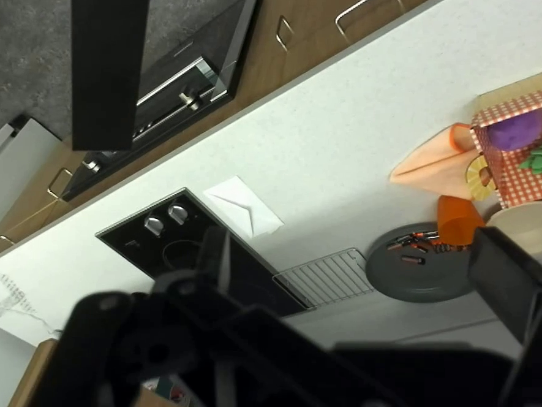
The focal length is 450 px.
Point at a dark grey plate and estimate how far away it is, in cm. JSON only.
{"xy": [410, 282], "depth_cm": 96.9}
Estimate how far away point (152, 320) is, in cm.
11.2
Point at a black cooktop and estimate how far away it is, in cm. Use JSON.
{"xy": [258, 282], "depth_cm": 106.2}
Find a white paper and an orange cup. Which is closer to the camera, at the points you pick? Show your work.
White paper: pixel (240, 201), depth ≈ 91.2 cm
Orange cup: pixel (459, 217), depth ≈ 76.5 cm
Comparison: 76.5 < 91.2
Closer: orange cup
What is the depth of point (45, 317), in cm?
134.1
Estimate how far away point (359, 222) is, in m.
0.91
